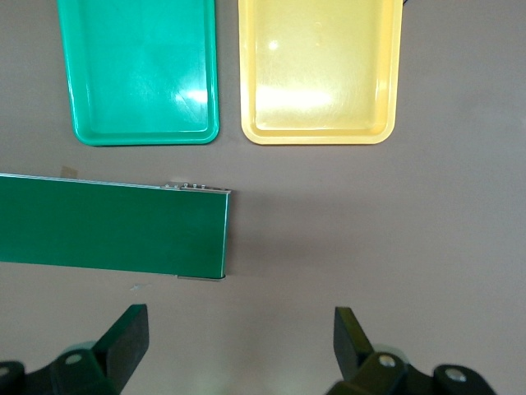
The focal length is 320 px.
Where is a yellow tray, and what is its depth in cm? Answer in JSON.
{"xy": [320, 58], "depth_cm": 54.7}
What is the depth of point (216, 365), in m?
0.660
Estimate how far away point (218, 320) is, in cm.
64.1
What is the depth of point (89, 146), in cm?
57.4
